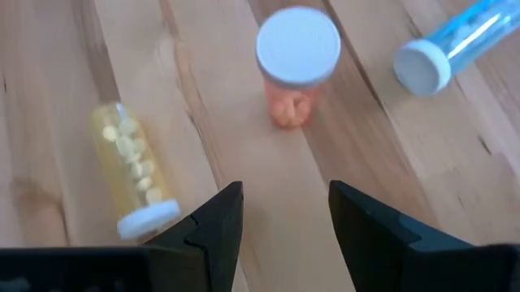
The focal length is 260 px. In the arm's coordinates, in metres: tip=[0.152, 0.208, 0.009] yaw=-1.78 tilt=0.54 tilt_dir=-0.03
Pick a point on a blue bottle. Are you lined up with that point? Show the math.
Blue bottle: at (455, 44)
Spot straight below the gripper: (291, 191)
Gap right in the image ≈ 0.076 m
Gap up in the image ≈ 0.065 m
Image right, in the arm's axes = (cos(yaw), sin(yaw)) = (cos(-1.78), sin(-1.78)) = (-0.208, -0.978)
Image up, in the arm's axes = (-sin(yaw), cos(yaw)) = (0.978, -0.208)
Move = gap right · image right + gap up · image up = 0.076 · (-0.208, -0.978) + 0.065 · (0.978, -0.208) = (0.048, -0.088) m
New position = tip + move = (0.152, 0.208) + (0.048, -0.088) = (0.200, 0.120) m
Length of the move = √(0.048² + (-0.088)²) = 0.100 m
Lined up (within 0.02 m)? 0.100 ≥ 0.02, so no
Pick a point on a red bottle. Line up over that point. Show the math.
Red bottle: at (296, 65)
Spot straight below the gripper: (291, 191)
Gap right in the image ≈ 0.003 m
Gap up in the image ≈ 0.037 m
Image right, in the arm's axes = (cos(yaw), sin(yaw)) = (cos(-1.78), sin(-1.78)) = (-0.208, -0.978)
Image up, in the arm's axes = (-sin(yaw), cos(yaw)) = (0.978, -0.208)
Move = gap right · image right + gap up · image up = 0.003 · (-0.208, -0.978) + 0.037 · (0.978, -0.208) = (0.036, -0.011) m
New position = tip + move = (0.152, 0.208) + (0.036, -0.011) = (0.188, 0.197) m
Length of the move = √(0.036² + (-0.011)²) = 0.038 m
Lined up to begin with (within 0.02 m)? 0.038 ≥ 0.02, so no
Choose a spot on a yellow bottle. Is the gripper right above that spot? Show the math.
Yellow bottle: at (134, 173)
Spot straight below the gripper: (291, 191)
Gap right in the image ≈ -0.080 m
Gap up in the image ≈ 0.009 m
Image right, in the arm's axes = (cos(yaw), sin(yaw)) = (cos(-1.78), sin(-1.78)) = (-0.208, -0.978)
Image up, in the arm's axes = (-sin(yaw), cos(yaw)) = (0.978, -0.208)
Move = gap right · image right + gap up · image up = -0.080 · (-0.208, -0.978) + 0.009 · (0.978, -0.208) = (0.025, 0.076) m
New position = tip + move = (0.152, 0.208) + (0.025, 0.076) = (0.177, 0.284) m
Length of the move = √(0.025² + 0.076²) = 0.080 m
Lined up (within 0.02 m)? 0.080 ≥ 0.02, so no
